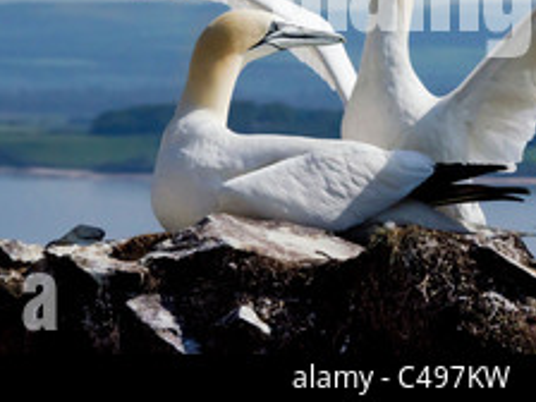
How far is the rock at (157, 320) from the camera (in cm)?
841.4
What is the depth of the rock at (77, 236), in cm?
989.1
